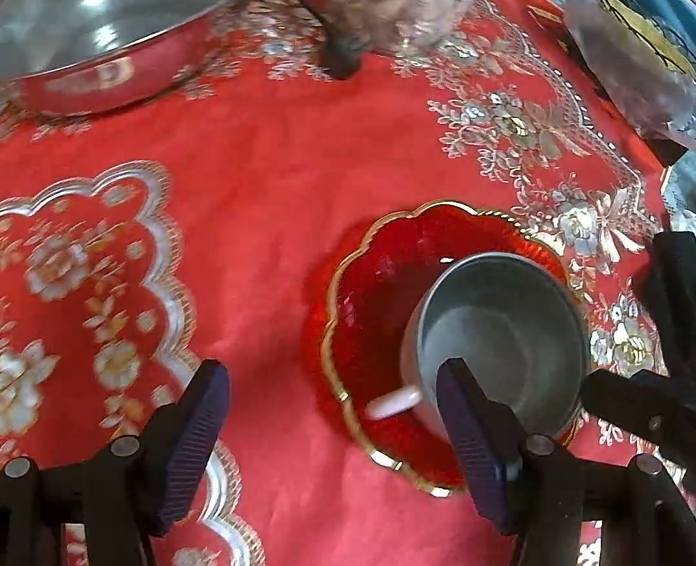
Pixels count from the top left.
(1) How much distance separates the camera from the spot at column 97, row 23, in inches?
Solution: 10.7in.
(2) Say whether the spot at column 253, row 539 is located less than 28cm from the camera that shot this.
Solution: yes
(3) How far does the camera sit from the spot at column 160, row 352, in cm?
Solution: 19.8cm.
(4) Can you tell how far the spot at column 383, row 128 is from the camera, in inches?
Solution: Somewhere near 11.1in.
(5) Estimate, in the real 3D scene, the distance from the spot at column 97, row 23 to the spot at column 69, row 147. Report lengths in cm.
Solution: They're about 15.8cm apart.
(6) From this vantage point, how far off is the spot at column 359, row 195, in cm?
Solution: Maybe 25.5cm.
